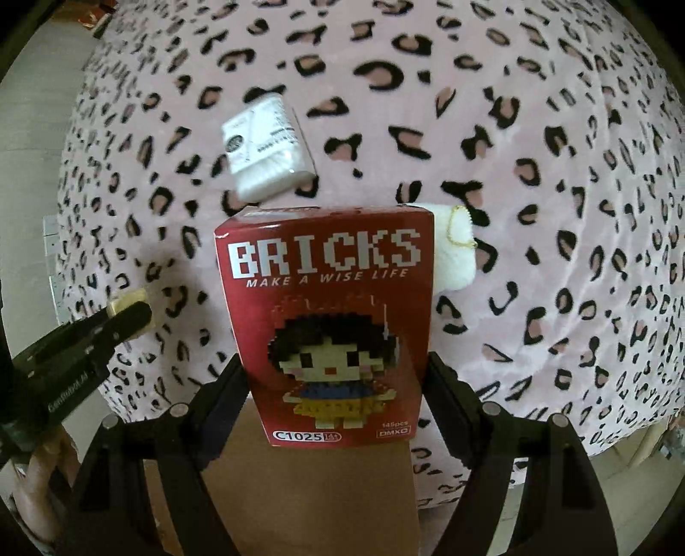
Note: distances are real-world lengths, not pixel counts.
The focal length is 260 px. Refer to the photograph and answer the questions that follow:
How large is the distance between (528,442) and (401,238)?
0.08 meters

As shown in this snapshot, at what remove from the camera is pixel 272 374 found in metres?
0.10

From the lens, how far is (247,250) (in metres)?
0.09

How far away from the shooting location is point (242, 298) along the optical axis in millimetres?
90

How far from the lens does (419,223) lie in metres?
0.08

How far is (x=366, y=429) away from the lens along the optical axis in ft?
0.38

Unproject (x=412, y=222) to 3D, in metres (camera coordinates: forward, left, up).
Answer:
(0.082, -0.023, 0.022)

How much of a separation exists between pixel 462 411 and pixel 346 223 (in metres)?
0.07

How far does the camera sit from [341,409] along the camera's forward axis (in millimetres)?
112

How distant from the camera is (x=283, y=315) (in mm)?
91

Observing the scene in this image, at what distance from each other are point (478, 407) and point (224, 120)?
8.36 inches

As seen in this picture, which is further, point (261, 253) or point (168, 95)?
point (168, 95)

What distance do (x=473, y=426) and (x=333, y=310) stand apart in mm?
63

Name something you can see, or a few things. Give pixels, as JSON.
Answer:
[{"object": "white plush pouch", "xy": [456, 252]}]

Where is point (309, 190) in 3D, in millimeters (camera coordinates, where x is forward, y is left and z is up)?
(150, 20, 60)

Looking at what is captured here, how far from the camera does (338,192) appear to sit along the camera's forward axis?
14.7 centimetres

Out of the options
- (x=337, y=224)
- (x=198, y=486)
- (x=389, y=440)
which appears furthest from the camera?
(x=389, y=440)
